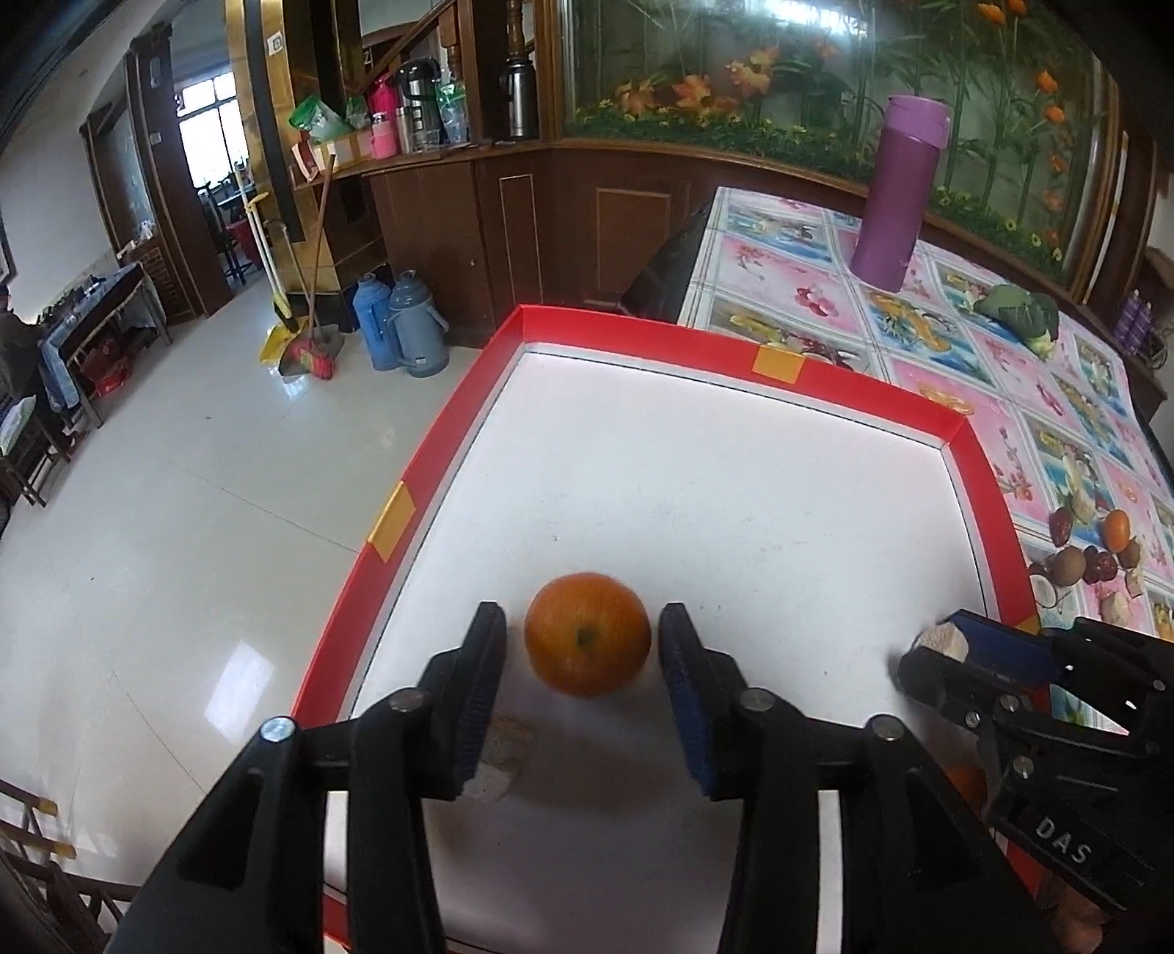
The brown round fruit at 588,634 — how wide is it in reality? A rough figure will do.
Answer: About 3 cm across.
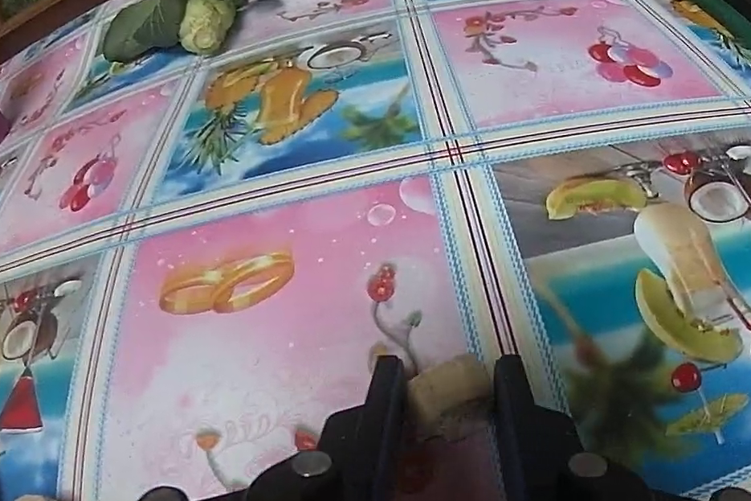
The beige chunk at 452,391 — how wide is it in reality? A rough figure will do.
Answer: About 2 cm across.
